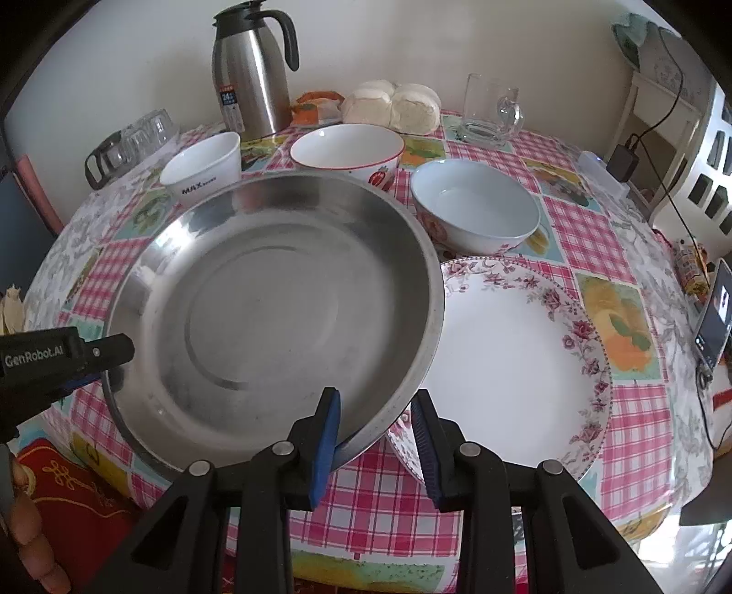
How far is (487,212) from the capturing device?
23.2cm

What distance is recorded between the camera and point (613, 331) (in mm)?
199

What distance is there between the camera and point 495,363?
0.187 metres

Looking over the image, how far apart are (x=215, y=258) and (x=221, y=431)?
0.435 feet

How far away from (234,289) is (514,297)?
213 millimetres

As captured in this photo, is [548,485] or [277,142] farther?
[277,142]

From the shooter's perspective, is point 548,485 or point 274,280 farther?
point 274,280

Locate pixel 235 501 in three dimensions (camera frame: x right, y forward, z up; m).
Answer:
(-0.038, 0.060, -0.050)

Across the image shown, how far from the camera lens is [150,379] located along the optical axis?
0.147 metres

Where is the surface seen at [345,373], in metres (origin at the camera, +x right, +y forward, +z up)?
(-0.014, 0.150, -0.028)

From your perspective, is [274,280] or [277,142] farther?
[277,142]

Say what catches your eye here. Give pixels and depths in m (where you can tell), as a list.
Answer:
- pale floral bowl (476, 201): 0.237 m
- round floral plate (513, 366): 0.186 m
- large steel plate (275, 311): 0.173 m
- phone (712, 320)
- steel thermos (250, 73)
- glass mug (490, 110)

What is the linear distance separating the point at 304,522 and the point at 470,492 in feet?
0.421

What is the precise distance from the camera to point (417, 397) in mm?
104

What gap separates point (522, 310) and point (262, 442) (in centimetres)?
20.6

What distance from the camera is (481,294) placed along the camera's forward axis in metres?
0.206

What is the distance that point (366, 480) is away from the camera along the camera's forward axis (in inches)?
6.05

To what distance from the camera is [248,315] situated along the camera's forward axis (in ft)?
0.565
